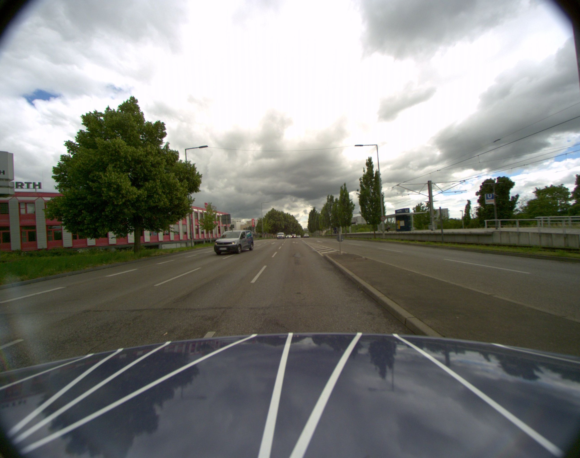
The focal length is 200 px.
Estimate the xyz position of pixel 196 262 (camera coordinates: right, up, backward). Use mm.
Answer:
(-5535, -1825, -11943)

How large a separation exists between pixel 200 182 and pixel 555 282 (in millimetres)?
20452

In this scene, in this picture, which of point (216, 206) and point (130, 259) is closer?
point (130, 259)

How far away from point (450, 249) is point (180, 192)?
62.2 ft

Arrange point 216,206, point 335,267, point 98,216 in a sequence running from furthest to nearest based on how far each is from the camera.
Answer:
point 216,206
point 98,216
point 335,267

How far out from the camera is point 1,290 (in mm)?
7209

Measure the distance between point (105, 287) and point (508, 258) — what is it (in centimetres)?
1653

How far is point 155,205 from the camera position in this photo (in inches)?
553

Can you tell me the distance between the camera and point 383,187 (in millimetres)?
26318

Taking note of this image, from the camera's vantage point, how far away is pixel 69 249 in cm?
2646

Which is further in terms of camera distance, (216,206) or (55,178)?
(216,206)

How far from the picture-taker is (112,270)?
11.2 meters

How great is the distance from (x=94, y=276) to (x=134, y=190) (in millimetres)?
5421

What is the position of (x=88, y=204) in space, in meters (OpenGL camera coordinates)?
(-12.94, 1.69, -12.98)

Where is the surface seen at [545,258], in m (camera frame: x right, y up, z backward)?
(10.50, -1.13, -8.42)

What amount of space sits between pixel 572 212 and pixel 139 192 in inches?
2089

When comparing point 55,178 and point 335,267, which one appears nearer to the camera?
point 335,267

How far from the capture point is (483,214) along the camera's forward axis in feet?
134

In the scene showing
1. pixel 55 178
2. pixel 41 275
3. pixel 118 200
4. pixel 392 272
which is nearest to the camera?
pixel 392 272

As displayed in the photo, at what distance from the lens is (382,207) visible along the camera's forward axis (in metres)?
23.4

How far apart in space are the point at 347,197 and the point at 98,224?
32756mm

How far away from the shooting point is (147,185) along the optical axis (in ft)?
45.4

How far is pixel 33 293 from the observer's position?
6.63 metres
